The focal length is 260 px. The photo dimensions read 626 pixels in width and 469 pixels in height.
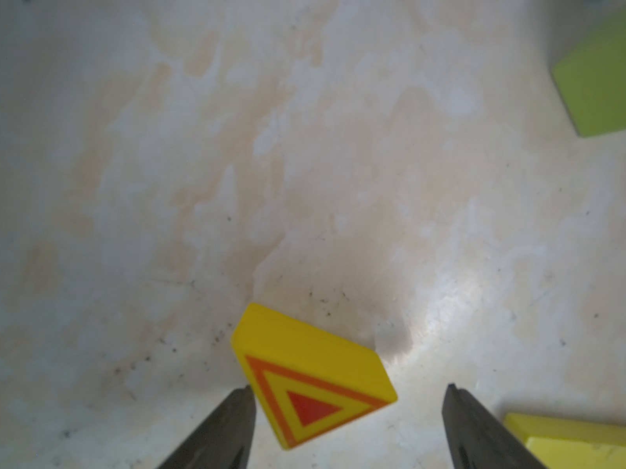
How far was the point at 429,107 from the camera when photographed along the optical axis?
0.089 metres

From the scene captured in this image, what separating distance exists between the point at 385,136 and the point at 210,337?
0.295 ft

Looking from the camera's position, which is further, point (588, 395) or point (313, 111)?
point (588, 395)

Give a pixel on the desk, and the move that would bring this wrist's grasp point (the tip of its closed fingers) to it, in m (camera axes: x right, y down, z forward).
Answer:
(322, 162), offset (-0.007, -0.078, -0.002)

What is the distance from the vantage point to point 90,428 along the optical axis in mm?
99

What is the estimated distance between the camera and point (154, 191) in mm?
89

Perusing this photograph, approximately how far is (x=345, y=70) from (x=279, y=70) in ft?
0.068

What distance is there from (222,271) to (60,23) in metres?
0.076

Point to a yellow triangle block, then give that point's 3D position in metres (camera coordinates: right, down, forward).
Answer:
(310,377), at (0.000, 0.038, 0.073)

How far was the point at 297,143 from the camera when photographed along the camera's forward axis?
0.089 m

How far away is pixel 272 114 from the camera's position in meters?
0.087

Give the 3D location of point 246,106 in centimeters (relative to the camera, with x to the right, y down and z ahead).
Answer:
(-2.0, -3.7, 8.7)

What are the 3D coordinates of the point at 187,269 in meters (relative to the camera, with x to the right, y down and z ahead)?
(-0.041, 0.012, 0.093)

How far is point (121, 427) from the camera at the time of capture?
0.099 metres

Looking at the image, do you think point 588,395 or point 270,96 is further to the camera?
point 588,395

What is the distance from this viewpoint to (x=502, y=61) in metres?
0.087

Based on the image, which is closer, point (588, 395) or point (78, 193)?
point (78, 193)

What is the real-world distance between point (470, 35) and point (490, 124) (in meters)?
0.028

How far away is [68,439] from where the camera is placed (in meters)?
0.099
